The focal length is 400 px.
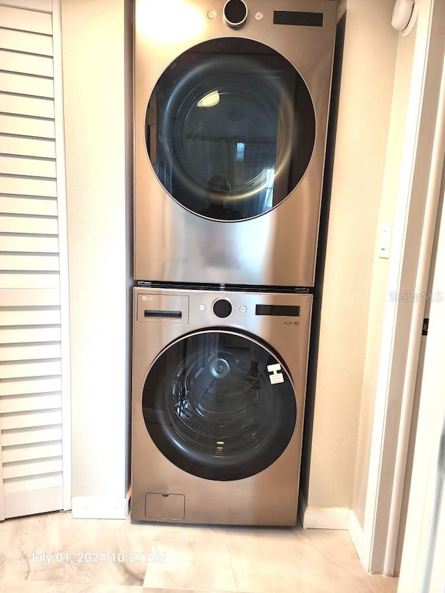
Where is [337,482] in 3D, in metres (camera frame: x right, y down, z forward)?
(0.44, 0.71, 1.54)

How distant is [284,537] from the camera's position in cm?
152

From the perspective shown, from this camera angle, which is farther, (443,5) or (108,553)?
(108,553)

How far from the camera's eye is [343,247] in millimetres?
1403

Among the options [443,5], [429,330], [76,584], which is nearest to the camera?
[429,330]

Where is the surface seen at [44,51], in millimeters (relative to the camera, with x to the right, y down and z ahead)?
(-572, -790, 1290)

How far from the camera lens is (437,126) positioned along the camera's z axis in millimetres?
1126

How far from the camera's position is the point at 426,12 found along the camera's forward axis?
1.10 metres

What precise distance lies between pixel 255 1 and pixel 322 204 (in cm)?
67

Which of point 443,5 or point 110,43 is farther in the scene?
point 110,43

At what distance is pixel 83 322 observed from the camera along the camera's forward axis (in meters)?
1.44

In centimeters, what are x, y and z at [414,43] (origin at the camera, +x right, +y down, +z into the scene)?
(57, -75, 120)

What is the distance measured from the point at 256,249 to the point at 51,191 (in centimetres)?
73

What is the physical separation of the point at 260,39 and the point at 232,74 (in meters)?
0.14

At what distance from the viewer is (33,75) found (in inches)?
51.2

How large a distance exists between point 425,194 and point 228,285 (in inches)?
26.8

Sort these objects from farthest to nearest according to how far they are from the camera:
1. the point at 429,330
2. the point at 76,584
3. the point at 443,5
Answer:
the point at 76,584 → the point at 443,5 → the point at 429,330

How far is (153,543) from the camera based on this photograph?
1451 millimetres

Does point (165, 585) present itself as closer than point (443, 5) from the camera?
No

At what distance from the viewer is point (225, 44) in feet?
4.14

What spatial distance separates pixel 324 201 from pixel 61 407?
1228 millimetres

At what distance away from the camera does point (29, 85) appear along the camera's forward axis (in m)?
1.30

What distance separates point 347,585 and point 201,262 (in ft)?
3.86
